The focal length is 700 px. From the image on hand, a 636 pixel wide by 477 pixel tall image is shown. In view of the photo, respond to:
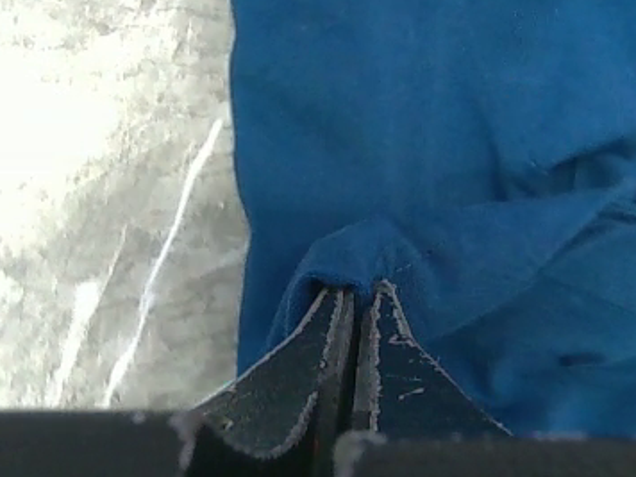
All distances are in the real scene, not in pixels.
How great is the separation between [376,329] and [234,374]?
0.273 ft

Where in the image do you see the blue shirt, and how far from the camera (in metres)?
(538, 49), 0.199 metres

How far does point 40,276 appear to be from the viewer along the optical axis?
0.171 meters

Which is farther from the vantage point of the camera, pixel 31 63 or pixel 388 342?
pixel 31 63

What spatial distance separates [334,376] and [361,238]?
0.074 metres

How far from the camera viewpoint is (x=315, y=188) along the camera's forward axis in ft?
0.588

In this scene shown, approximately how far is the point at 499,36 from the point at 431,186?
5.0cm

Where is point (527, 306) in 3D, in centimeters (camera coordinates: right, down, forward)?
(5.5, 1.8, 18.0)

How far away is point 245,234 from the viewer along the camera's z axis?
0.185 meters

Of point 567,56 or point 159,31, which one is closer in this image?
point 159,31

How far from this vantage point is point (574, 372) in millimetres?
190

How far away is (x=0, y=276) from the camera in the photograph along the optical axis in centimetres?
16.8

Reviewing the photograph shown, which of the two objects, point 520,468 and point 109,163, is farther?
point 109,163

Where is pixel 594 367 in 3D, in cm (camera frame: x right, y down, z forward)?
(7.8, 3.6, 19.1)

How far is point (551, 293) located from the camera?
0.180 m

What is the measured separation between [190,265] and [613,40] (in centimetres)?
14.2

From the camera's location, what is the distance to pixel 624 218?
189 mm

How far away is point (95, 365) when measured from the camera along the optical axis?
17.5 centimetres
